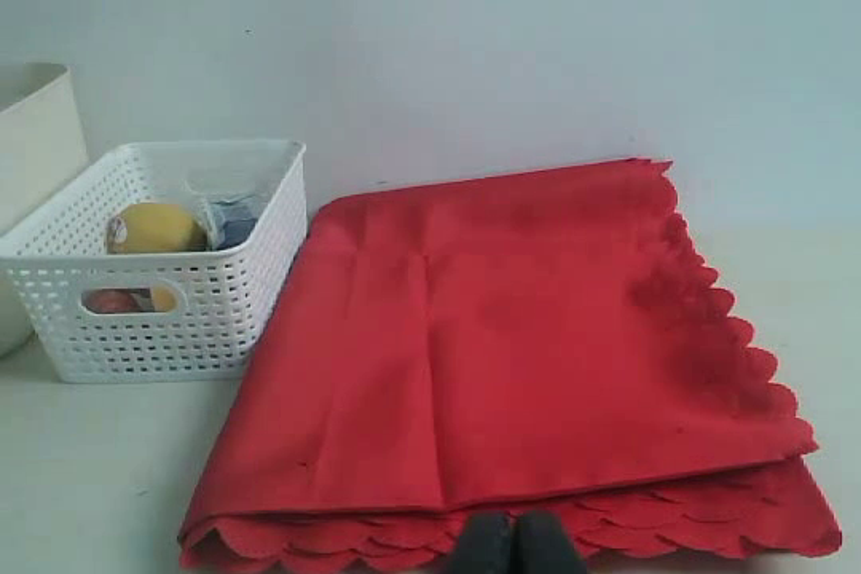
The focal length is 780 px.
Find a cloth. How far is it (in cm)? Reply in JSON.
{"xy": [511, 349], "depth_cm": 50.0}
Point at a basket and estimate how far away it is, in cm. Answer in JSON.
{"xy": [160, 305], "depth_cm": 46.4}
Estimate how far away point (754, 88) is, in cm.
62.6
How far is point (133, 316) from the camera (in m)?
0.467
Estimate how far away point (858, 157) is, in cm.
65.7
